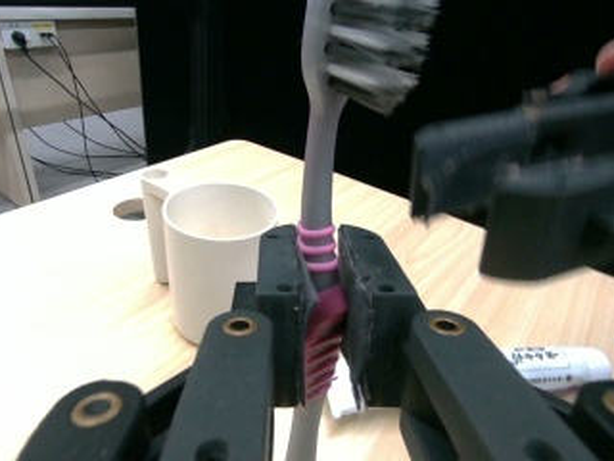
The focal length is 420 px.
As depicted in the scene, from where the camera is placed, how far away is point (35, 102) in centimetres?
139.0

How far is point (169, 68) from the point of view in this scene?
1.29 meters

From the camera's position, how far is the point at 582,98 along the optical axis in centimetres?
13.1

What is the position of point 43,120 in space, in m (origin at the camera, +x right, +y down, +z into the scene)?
(-0.946, -0.396, 1.432)

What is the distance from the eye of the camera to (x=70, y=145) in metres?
1.79

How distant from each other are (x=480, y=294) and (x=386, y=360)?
0.33 meters

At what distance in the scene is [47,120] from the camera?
1443 millimetres

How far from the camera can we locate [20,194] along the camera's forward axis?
153.3 cm

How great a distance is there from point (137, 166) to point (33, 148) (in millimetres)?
502

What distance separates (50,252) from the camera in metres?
0.36

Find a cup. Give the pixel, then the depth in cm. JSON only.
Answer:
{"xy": [219, 254], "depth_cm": 24.0}

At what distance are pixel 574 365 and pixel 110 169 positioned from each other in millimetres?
1853

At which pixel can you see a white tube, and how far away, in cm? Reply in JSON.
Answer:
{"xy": [557, 365], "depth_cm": 28.1}

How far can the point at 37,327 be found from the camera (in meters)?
0.29

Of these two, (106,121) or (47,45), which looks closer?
(47,45)

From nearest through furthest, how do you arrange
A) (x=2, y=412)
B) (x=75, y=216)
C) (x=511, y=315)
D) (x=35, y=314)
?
1. (x=2, y=412)
2. (x=35, y=314)
3. (x=511, y=315)
4. (x=75, y=216)

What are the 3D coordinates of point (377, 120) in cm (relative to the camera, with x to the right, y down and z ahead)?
(16.3, -26.0, 99.0)

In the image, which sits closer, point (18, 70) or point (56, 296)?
point (56, 296)

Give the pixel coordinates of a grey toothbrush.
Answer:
(319, 173)

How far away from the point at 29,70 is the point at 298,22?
3.087 feet
